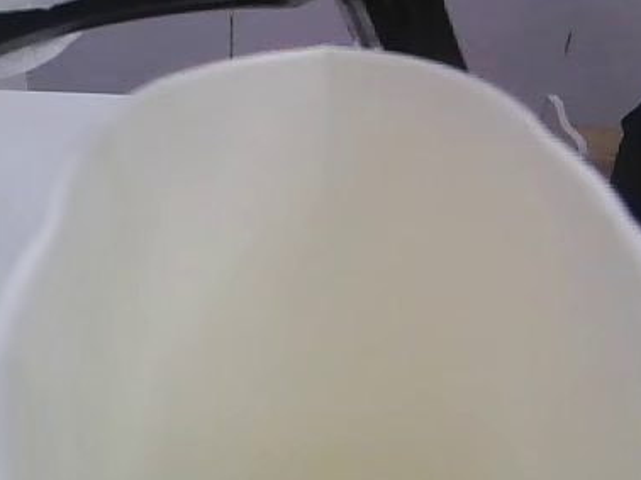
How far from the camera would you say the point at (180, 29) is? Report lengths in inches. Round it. About 59 inches from the camera.
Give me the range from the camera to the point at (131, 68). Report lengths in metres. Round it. The depth is 1.52 metres.
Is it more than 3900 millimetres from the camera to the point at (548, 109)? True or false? False.
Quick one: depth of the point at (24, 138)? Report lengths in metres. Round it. 0.41 metres from the camera.
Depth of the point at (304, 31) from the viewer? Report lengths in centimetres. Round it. Approximately 157 centimetres.
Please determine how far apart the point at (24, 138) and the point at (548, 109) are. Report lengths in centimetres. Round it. They're about 169 centimetres apart.
